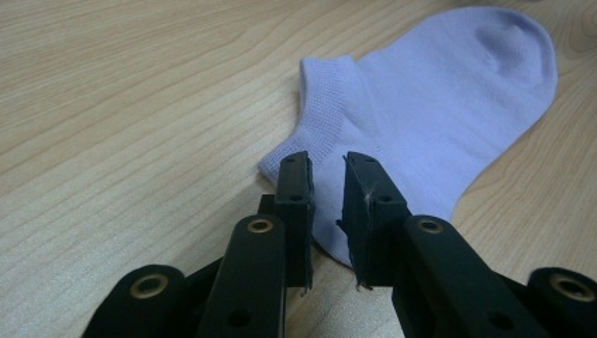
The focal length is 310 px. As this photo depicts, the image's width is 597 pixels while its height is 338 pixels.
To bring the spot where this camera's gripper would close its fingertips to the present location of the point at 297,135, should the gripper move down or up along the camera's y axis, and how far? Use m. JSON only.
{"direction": "up", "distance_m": 0.020}

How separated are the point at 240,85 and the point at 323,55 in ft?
0.164

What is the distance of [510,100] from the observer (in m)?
0.169

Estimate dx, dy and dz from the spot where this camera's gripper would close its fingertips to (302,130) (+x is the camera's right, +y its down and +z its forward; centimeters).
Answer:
(-0.8, -2.2, 0.0)

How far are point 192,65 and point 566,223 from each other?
187mm

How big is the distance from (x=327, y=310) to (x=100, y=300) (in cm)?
7.1

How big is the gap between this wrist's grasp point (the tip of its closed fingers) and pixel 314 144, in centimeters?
1.7

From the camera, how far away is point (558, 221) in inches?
5.39

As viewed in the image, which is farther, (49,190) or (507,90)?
(507,90)

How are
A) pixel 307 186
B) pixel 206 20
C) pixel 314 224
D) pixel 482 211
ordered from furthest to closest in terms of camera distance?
pixel 206 20 > pixel 482 211 > pixel 314 224 > pixel 307 186

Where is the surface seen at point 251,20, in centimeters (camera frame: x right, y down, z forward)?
(-2.6, -8.2, 16.7)

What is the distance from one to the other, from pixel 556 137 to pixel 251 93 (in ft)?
0.540

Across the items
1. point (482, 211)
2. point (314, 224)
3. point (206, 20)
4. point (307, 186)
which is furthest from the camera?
point (206, 20)

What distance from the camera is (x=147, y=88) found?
134mm

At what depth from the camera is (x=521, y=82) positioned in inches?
7.02

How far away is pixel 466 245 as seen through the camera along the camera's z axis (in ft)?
0.202

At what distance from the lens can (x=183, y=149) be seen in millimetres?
122

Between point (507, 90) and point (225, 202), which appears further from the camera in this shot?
point (507, 90)

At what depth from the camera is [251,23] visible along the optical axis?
166mm

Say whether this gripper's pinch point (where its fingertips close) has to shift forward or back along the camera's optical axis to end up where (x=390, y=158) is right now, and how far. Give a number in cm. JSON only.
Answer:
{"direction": "forward", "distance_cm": 1.9}

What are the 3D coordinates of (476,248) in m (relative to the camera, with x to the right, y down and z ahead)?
(0.072, 0.032, 0.123)

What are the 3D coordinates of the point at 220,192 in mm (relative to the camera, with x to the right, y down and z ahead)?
(-30, 9, 116)

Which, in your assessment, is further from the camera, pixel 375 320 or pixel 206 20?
pixel 206 20

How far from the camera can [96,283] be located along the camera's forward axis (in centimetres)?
9.5

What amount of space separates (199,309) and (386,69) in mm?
144

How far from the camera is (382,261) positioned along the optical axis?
2.91 inches

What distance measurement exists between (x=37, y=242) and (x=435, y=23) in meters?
0.224
